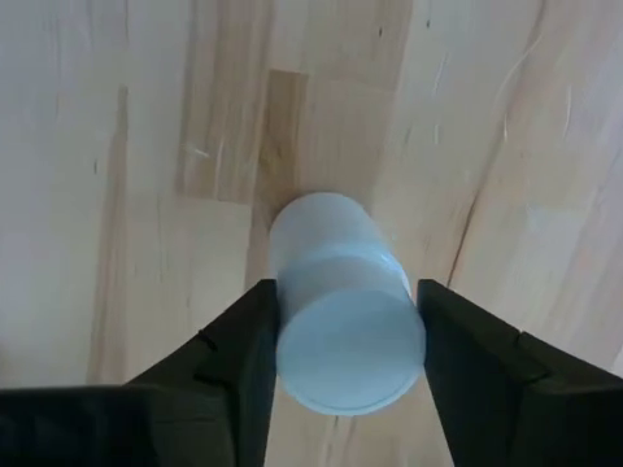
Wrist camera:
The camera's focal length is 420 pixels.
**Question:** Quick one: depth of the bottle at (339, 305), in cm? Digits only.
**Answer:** 9.1

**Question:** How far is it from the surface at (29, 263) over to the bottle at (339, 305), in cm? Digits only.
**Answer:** 12.8

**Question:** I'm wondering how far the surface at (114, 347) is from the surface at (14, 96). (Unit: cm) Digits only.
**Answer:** 10.0

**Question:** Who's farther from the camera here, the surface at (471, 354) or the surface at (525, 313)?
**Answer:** surface at (525, 313)

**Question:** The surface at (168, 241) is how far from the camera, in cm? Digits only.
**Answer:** 15.8

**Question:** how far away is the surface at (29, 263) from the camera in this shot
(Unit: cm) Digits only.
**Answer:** 15.6

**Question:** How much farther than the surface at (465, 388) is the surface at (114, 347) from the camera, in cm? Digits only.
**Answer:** 9.6

